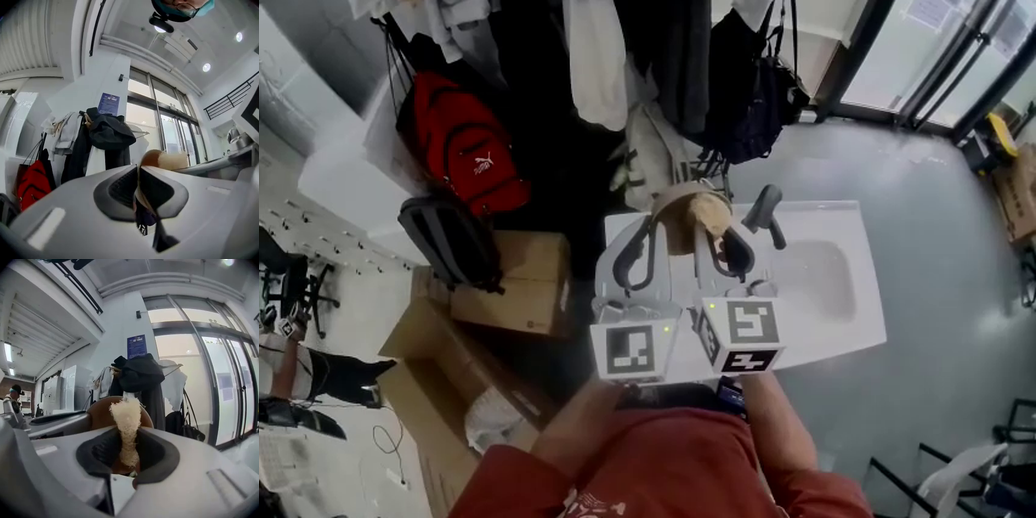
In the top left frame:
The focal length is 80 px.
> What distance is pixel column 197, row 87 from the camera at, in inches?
130.0in
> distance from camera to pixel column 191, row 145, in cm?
207.2cm
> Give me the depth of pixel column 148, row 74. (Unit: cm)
280.1cm
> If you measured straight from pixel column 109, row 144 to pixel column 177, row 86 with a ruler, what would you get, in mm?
4721mm
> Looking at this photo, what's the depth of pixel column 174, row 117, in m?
2.274m
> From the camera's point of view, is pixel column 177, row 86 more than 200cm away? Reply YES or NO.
YES
